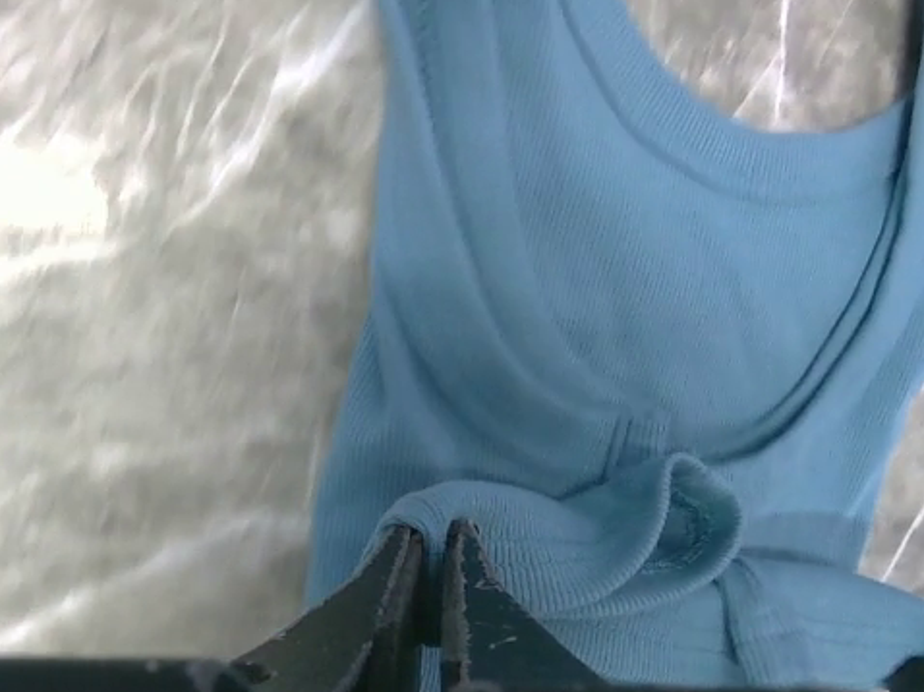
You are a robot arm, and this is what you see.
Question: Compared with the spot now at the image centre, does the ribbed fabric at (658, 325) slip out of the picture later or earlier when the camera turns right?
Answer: Later.

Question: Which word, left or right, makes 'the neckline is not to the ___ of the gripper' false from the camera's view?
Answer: Right.

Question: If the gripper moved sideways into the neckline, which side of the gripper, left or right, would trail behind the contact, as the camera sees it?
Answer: Left.

